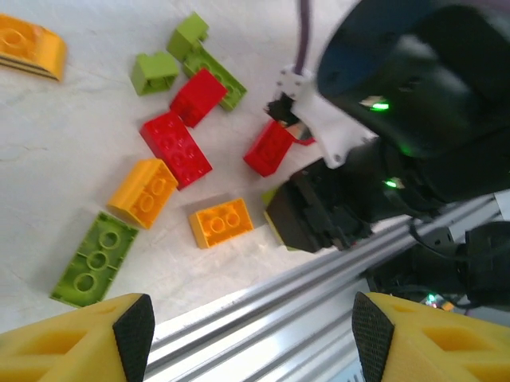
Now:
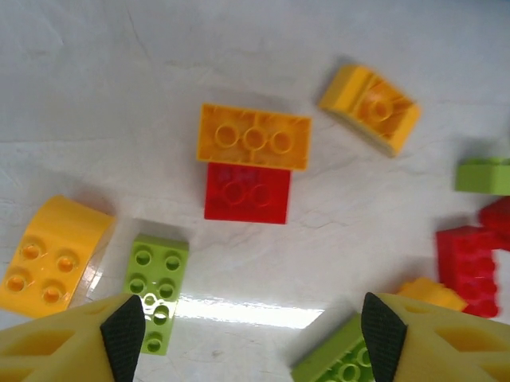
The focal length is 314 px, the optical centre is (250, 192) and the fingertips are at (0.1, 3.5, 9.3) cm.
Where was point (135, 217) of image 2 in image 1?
out of view
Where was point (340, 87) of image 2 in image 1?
out of view
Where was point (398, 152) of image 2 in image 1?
[62, 74]
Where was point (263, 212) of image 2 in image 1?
out of view
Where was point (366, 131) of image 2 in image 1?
[15, 61]
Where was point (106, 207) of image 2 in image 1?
out of view
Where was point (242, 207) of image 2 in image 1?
out of view
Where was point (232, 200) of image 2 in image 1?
out of view
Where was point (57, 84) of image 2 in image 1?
out of view
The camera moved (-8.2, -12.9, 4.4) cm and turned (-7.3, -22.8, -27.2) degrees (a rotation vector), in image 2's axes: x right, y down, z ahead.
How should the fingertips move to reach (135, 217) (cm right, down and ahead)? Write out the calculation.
Match in image 1: out of view, so can't triangulate
Depth ≈ 18.9 cm
Right of the camera = (x − centre x) × depth / focal length = (135 − 250) × 18.9 / 314 = -6.9 cm
Down from the camera = (y − centre y) × depth / focal length = (217 − 192) × 18.9 / 314 = 1.5 cm
Offset = (right, down, depth) − fingertips = (-6.9, 1.5, 18.9) − (0.1, 3.5, 9.3) = (-7.0, -2.0, 9.6) cm
Between the fingers? no
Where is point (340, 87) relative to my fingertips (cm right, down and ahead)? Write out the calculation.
Match in image 1: out of view, so can't triangulate
Depth ≈ 19.1 cm
Right of the camera = (x − centre x) × depth / focal length = (340 − 250) × 19.1 / 314 = 5.5 cm
Down from the camera = (y − centre y) × depth / focal length = (87 − 192) × 19.1 / 314 = -6.4 cm
Offset = (right, down, depth) − fingertips = (5.5, -6.4, 19.1) − (0.1, 3.5, 9.3) = (5.4, -9.9, 9.8) cm
Between the fingers? no
